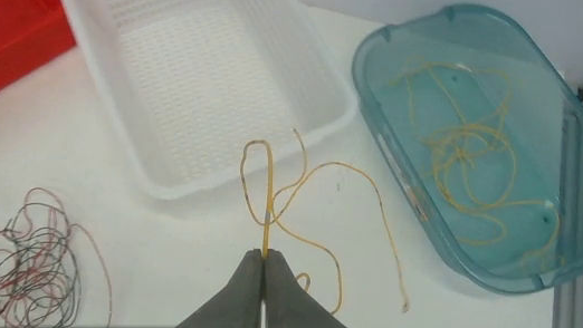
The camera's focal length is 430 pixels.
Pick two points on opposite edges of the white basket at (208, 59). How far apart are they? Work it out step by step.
True span: about 26.6 cm
Opposite edges: (105, 99), (299, 8)
Span in pixels = sqrt((299 - 105)^2 + (99 - 8)^2) = 214 px
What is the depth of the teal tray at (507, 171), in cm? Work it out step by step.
True span: about 37.6 cm
Opposite edges: (424, 17), (570, 279)
Span in pixels = sqrt((570 - 424)^2 + (279 - 17)^2) = 300 px
Distance = focal length * true span / span in pixels = 430 * 37.6 / 300 = 53.9 cm
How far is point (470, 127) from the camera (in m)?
0.61
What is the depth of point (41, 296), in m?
0.52
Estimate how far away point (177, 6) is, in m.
0.65
